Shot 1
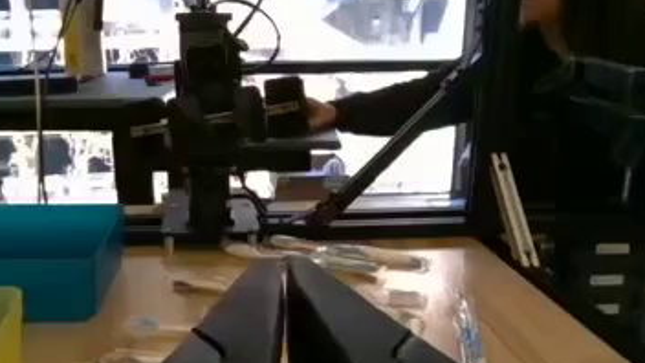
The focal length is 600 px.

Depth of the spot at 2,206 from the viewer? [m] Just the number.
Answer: 0.681
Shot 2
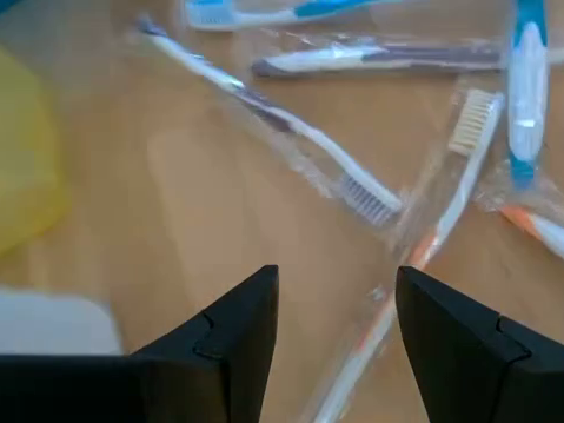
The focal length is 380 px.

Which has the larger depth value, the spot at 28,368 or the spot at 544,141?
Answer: spot at 544,141
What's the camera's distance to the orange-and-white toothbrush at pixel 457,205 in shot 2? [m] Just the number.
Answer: 0.155
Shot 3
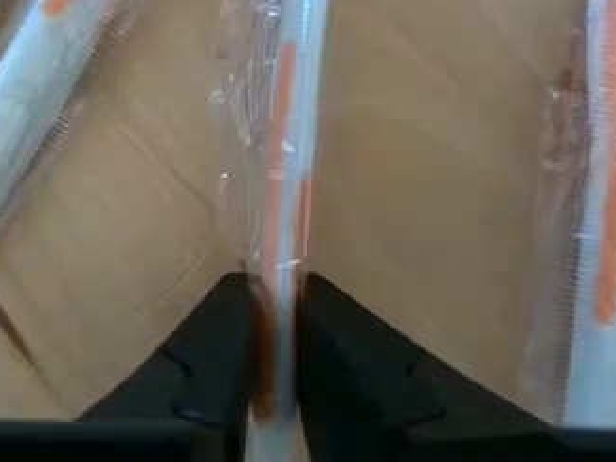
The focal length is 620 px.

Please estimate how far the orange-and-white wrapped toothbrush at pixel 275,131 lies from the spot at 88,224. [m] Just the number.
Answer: 0.037
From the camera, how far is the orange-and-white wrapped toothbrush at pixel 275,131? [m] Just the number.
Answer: 0.107
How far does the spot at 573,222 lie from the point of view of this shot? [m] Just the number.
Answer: 0.110
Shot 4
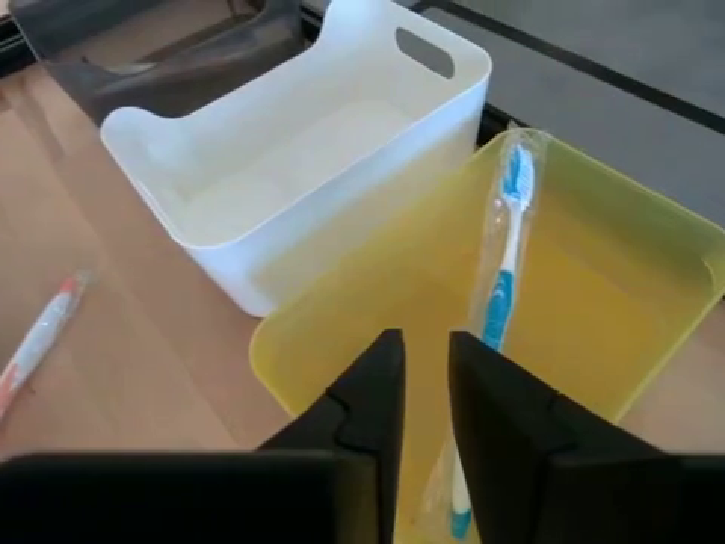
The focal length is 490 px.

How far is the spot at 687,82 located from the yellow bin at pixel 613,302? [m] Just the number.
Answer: 1.707
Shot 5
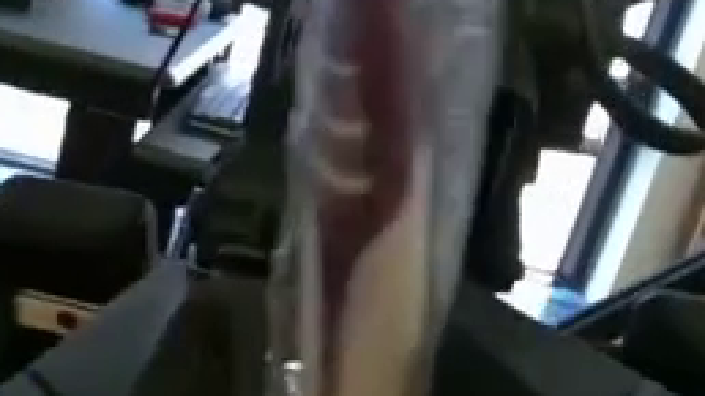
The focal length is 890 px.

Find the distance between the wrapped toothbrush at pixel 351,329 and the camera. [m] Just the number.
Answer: 0.090
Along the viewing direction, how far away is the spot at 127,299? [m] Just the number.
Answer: 0.091
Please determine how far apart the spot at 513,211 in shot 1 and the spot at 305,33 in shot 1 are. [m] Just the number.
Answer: 2.468
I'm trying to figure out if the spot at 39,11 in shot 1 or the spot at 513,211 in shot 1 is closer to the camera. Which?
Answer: spot at 513,211 in shot 1
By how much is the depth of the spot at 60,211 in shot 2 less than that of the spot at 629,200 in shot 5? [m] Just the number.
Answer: 3.347
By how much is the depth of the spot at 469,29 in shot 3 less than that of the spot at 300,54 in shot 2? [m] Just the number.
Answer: 0.083
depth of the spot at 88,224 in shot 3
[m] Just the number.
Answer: 0.105
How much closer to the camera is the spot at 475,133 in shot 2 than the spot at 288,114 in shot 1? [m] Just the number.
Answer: 0.487
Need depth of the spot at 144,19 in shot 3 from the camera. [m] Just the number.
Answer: 0.103
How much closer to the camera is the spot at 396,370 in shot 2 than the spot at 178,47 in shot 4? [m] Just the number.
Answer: 0.305
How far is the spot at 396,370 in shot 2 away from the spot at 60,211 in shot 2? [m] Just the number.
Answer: 0.202
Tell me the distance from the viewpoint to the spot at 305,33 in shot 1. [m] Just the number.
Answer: 3.089
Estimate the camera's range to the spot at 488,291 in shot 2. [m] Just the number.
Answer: 0.150
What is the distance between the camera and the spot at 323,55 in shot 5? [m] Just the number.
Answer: 0.088
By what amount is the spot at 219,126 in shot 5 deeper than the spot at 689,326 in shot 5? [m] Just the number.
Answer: 0.798
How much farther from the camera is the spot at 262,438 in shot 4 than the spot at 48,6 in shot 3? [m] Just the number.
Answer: 0.153
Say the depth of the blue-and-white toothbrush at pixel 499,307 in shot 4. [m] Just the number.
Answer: 0.228
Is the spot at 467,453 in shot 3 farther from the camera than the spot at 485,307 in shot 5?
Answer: no
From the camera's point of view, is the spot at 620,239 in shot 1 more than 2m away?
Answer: no
